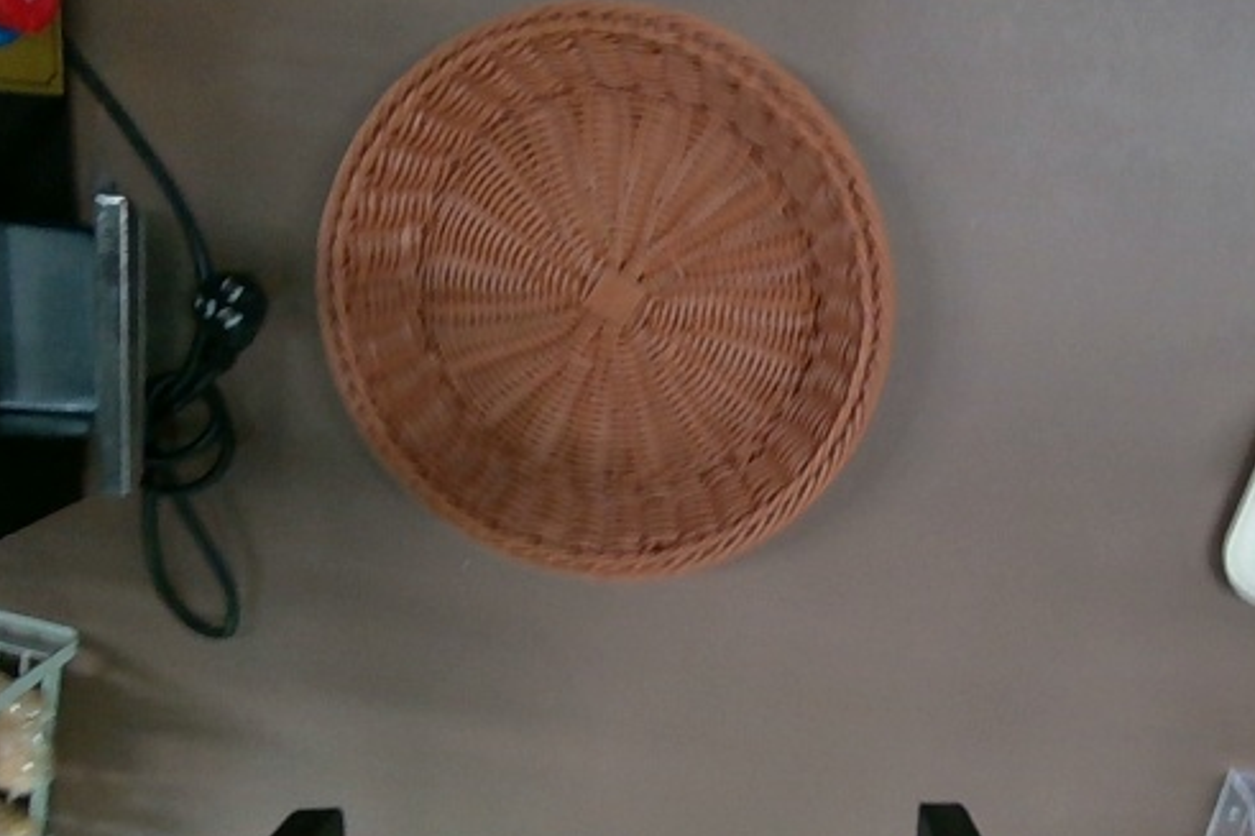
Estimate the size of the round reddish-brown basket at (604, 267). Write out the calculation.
Actual size ≈ 28.7 cm
Opposite edges: (607, 3), (607, 573)
Size in the image = 573 - 3 = 570 px
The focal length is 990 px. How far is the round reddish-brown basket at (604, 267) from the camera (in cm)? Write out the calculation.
Depth = focal length × actual size / size in the image = 990 × 28.7 / 570 = 49.8 cm
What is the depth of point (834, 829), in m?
0.641
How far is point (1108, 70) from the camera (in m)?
0.516
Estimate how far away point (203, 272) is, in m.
0.544
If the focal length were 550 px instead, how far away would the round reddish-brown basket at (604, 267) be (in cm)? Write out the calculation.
Depth = focal length × actual size / size in the image = 550 × 28.7 / 570 = 27.7 cm
